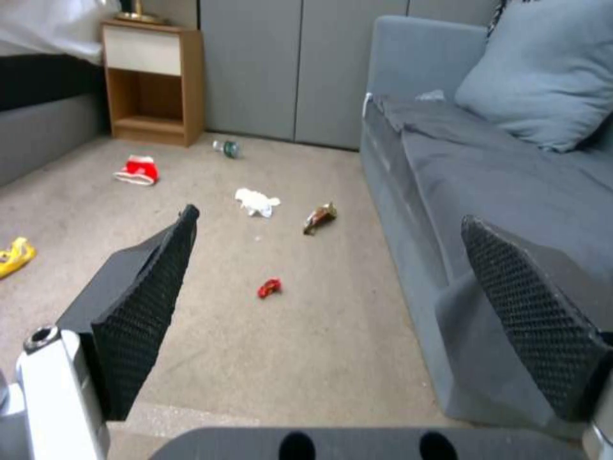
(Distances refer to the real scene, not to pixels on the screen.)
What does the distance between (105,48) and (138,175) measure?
60.4 cm

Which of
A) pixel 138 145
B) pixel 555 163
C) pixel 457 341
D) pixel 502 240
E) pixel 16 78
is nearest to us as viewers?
pixel 502 240

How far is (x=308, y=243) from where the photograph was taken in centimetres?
103.3

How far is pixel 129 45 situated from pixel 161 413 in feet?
4.682

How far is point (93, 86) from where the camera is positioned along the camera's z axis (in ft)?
5.157

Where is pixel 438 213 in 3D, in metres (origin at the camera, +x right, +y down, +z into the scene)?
(0.253, -0.027, 0.611)

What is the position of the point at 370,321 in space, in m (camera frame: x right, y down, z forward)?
(0.153, 0.165, 0.772)

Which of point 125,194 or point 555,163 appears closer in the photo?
point 555,163

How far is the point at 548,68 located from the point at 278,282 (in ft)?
3.263

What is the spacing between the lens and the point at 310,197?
1.321 meters

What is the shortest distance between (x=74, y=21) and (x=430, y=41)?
1606mm

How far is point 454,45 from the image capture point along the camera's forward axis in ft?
4.968

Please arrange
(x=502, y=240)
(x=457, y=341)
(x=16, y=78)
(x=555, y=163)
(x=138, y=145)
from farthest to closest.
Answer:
(x=138, y=145) > (x=16, y=78) > (x=555, y=163) > (x=457, y=341) > (x=502, y=240)

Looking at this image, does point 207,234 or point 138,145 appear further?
point 138,145

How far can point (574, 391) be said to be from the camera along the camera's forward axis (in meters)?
0.076

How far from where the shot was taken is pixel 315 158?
68.53 inches

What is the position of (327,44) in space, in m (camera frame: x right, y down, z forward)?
(0.106, -0.783, 1.750)

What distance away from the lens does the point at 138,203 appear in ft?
3.669

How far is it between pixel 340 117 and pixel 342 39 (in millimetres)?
323

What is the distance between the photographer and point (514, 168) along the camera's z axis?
715 millimetres

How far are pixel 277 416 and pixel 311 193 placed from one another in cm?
88.9

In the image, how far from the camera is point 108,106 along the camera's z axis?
171.6 centimetres

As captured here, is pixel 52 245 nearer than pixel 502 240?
No
